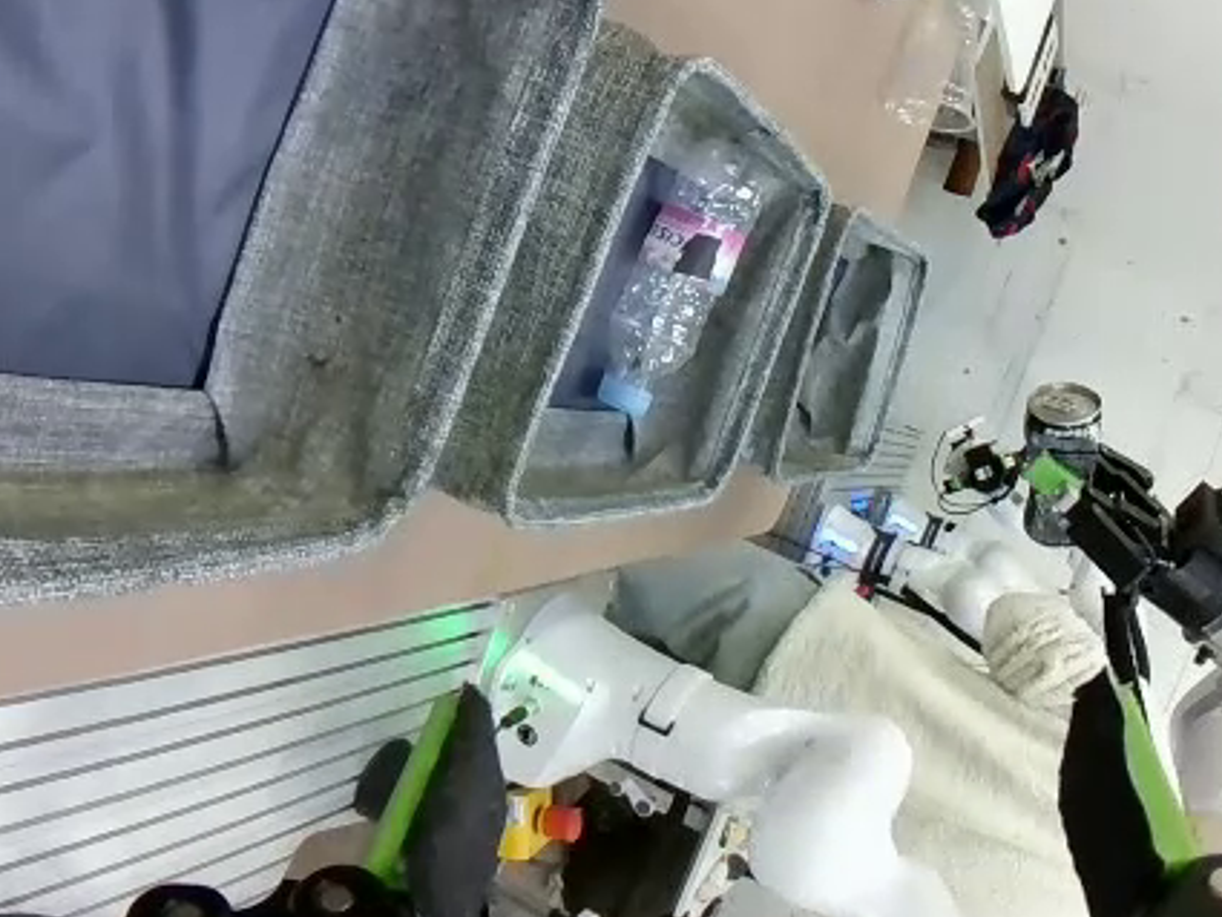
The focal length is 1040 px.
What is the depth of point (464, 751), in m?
0.132
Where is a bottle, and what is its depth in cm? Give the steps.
Position in the image: (697, 237)
Opposite edges: (638, 260), (716, 297)
Size in pixels = √((716 - 638)² + (297 - 260)²) = 86 px
True size ≈ 5.1 cm
Depth = focal length × true size / size in pixels = 1040 × 5.1 / 86 = 61.7 cm
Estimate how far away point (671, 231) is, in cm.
58.3
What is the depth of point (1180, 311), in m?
3.439
